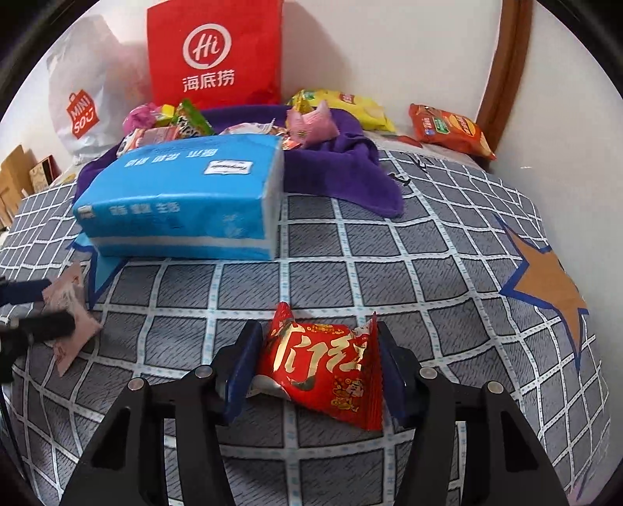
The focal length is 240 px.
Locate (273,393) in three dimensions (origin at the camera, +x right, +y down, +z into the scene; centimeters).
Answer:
(-1.8, 5.3, 8.9)

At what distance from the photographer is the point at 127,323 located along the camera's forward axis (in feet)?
0.366

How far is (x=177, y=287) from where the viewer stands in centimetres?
13.2

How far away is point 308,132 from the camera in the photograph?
0.237 metres

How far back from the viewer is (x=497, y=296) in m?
0.144

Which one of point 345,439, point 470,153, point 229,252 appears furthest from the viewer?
point 470,153

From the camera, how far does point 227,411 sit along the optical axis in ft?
0.198

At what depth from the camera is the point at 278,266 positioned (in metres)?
0.149

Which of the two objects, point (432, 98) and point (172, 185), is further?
point (432, 98)

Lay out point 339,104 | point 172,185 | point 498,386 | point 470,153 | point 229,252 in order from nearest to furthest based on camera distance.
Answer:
point 498,386
point 172,185
point 229,252
point 339,104
point 470,153

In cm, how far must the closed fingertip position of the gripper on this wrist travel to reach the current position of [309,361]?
3.8

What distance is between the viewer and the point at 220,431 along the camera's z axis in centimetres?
7.9

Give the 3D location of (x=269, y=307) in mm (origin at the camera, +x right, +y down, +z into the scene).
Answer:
(-26, 24, 131)

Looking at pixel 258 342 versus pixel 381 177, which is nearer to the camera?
pixel 258 342

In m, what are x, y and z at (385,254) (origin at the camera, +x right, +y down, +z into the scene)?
(0.048, -0.007, 0.164)

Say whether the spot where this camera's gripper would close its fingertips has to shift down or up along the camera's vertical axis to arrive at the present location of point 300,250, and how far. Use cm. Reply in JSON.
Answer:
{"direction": "up", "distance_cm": 4.6}

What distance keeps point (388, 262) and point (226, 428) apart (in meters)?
0.138

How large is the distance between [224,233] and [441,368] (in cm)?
14.3

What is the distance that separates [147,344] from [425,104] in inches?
23.32

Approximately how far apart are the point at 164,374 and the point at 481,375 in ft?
0.569

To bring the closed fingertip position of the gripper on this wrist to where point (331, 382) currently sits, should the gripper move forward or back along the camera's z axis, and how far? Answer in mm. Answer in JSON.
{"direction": "back", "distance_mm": 41}

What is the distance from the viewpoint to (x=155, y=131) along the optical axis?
192mm

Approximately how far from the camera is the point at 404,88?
37.4cm

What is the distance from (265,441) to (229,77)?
1.403 ft

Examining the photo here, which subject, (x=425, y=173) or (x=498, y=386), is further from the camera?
(x=425, y=173)

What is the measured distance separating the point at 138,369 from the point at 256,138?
0.164 meters

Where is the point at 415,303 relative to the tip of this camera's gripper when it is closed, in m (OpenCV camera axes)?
(0.060, -0.013, 0.010)
